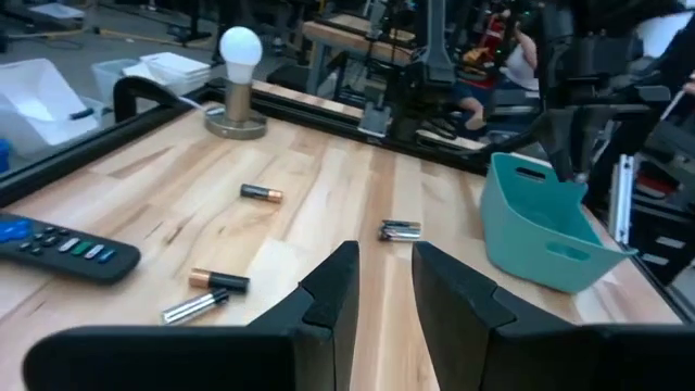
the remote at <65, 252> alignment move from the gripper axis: left: 24.0cm / down: 8.0cm
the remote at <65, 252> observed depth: 27.9cm
